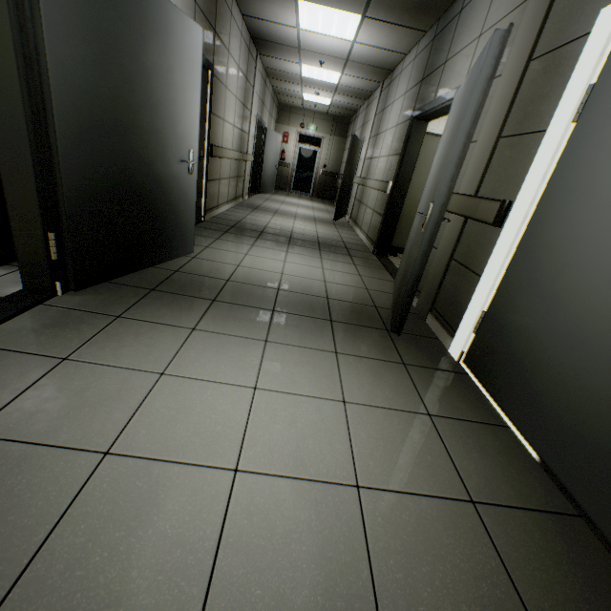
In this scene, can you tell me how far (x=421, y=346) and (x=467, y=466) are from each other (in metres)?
1.15

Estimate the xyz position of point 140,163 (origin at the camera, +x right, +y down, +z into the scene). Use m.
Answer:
(-1.30, -1.12, 2.42)

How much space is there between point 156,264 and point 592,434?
325 cm

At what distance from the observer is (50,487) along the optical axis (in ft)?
3.40

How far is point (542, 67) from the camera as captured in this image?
2037 mm

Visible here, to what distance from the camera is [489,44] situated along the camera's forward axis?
71.1 inches

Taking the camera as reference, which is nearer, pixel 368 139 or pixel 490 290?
pixel 490 290

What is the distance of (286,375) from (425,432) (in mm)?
814

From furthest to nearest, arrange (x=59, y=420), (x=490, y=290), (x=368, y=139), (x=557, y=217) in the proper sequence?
(x=368, y=139) > (x=490, y=290) > (x=557, y=217) > (x=59, y=420)

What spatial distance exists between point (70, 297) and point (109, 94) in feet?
4.56

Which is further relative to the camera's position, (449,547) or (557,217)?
(557,217)

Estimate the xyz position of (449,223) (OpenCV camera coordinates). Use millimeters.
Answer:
(1345, -764, 2859)

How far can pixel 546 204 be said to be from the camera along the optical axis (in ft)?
5.88

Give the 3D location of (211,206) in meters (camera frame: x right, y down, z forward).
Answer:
(-1.70, -1.79, 5.53)

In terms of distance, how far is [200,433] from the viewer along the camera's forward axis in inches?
52.8

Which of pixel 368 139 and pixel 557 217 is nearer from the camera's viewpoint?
pixel 557 217

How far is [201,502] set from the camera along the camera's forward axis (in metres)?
1.08

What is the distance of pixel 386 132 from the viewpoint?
6.09m

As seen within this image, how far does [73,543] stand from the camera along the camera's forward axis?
910 millimetres

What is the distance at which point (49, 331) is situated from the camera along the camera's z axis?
1777mm

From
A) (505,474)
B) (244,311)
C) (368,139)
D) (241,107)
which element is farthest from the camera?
(368,139)

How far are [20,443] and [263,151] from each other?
10563 millimetres

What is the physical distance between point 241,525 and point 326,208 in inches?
414
